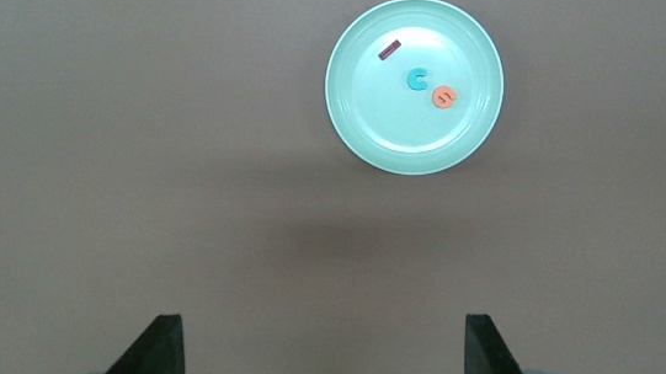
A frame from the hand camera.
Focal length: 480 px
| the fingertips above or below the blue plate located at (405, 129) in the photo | below |
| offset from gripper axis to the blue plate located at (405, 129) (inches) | 2.6 to the right, 1.8 up |
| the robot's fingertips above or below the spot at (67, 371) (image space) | above |
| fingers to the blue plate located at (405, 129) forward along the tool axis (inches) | 15.6 |
